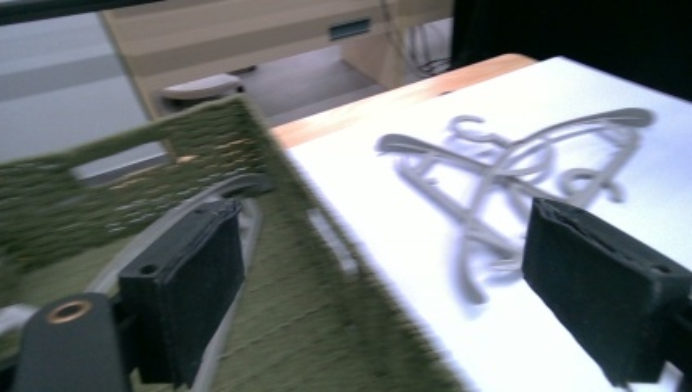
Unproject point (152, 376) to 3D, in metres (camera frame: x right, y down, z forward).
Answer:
(-0.037, 0.034, 0.067)

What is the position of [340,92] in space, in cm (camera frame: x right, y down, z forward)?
(-3.6, -55.5, 189.8)

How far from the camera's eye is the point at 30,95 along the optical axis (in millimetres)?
1087

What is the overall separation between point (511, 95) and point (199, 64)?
1.187m

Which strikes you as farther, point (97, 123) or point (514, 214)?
point (97, 123)

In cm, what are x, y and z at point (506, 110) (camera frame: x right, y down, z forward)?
(24.4, -13.1, 53.9)

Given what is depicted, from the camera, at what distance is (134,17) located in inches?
45.73

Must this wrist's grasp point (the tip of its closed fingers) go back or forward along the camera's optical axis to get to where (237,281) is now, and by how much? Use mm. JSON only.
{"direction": "back", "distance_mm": 19}

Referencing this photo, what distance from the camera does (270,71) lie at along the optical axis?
212.9 centimetres

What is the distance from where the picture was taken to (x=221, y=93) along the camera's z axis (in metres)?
1.903

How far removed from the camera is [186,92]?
1.757m

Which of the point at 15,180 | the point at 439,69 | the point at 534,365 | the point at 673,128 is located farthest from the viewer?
the point at 439,69

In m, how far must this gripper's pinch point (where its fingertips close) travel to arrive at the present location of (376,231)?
0.259

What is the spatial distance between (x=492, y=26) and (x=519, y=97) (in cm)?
101.6

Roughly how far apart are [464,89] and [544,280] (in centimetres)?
56.6

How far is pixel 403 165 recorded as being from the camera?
437 millimetres

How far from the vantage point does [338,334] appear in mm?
282

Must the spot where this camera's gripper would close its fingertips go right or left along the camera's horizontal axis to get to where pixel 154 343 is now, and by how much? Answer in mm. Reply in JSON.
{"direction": "left", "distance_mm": 45}

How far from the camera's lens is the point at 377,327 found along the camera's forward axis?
0.705ft

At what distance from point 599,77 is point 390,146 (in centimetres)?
42.9

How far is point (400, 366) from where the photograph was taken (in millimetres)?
202

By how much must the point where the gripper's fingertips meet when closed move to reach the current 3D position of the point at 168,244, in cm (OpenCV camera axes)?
(-4.7, 0.3, -3.9)

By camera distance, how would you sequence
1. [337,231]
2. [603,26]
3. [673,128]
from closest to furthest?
[337,231], [673,128], [603,26]

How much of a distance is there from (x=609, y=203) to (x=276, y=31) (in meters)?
1.364

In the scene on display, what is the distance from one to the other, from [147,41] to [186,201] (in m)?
1.123

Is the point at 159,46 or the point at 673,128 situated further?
the point at 159,46

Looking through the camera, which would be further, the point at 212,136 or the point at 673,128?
the point at 673,128
